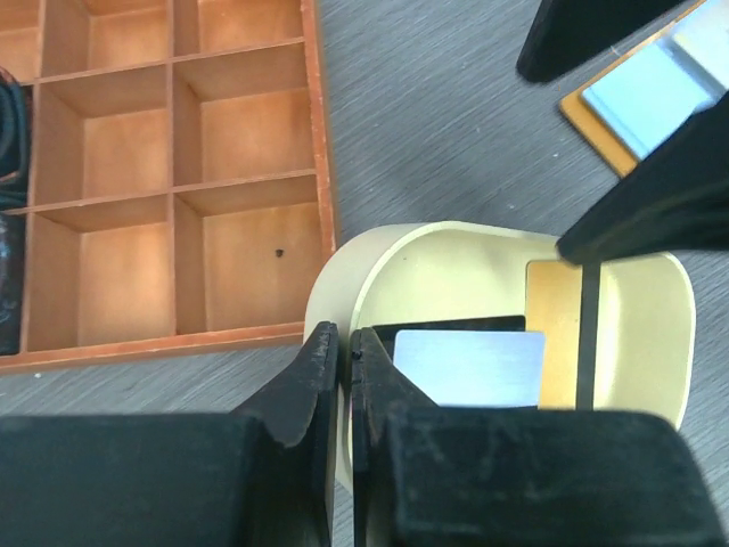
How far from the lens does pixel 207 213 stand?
1.011 ft

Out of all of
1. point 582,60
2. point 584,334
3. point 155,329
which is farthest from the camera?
point 155,329

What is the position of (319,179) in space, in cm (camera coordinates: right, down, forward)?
(-2.5, -5.1, 26.7)

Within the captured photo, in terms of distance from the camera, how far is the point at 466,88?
327 mm

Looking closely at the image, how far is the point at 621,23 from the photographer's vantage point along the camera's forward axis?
0.519ft

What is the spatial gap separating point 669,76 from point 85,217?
1.211 ft

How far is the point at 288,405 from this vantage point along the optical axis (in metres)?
0.09

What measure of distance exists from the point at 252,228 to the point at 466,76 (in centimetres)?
17.3

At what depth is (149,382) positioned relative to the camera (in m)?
0.30

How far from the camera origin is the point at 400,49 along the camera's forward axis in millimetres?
336

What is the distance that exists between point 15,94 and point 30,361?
0.499ft

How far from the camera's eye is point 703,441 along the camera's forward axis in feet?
0.89

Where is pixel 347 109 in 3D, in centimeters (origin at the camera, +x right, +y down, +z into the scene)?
(-1.1, -10.9, 32.9)

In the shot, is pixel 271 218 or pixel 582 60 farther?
pixel 271 218

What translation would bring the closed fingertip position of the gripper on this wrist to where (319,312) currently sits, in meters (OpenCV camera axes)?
(-0.008, -0.006, 0.012)

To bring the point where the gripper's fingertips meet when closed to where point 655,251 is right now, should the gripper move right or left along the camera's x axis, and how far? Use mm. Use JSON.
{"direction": "right", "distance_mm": 87}

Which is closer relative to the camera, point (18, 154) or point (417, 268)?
point (417, 268)

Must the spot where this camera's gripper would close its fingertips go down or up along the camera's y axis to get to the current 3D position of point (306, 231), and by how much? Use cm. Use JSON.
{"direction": "up", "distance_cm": 4.5}

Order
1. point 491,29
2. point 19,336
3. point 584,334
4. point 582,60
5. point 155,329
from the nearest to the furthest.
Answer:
point 582,60
point 584,334
point 19,336
point 155,329
point 491,29

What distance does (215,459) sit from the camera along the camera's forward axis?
3.2 centimetres

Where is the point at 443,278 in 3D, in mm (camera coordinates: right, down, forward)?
(32, 2, 204)

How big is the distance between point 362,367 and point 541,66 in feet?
0.42

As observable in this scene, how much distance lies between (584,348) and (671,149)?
0.15m

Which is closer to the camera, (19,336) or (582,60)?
(582,60)

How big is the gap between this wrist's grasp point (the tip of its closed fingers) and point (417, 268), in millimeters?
59

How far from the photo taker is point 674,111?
0.30m
